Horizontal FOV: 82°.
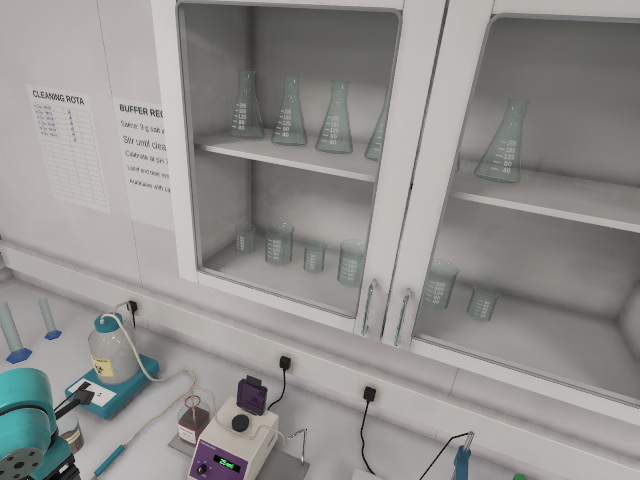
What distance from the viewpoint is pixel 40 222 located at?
5.146 ft

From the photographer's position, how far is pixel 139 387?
50.08 inches

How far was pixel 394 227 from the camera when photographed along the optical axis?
0.631m

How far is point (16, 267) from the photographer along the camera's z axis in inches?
67.28

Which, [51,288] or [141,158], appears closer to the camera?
[141,158]

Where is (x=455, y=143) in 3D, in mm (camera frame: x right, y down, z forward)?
(201, -143, 544)

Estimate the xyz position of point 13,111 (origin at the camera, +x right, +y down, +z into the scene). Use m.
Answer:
(-1.134, -0.476, 1.361)

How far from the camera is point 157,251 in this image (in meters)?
1.363

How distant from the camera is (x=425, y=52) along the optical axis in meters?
0.513

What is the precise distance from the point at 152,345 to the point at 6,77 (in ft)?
3.639

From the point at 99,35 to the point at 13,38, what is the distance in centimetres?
39.2

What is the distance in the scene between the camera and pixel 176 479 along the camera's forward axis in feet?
3.398

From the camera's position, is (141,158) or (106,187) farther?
(106,187)

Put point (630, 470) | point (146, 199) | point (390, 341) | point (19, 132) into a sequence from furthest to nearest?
point (19, 132) → point (146, 199) → point (630, 470) → point (390, 341)

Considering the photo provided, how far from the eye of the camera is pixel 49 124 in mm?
1316

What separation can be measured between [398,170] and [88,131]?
1164mm

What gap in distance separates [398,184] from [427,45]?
0.201 metres

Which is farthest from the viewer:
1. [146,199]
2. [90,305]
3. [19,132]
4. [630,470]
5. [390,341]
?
[90,305]

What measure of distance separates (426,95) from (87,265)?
1.569 meters

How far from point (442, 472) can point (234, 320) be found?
0.831m

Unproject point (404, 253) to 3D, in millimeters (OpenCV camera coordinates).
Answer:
(148, 24, 643)

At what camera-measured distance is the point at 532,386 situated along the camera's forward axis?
650 mm
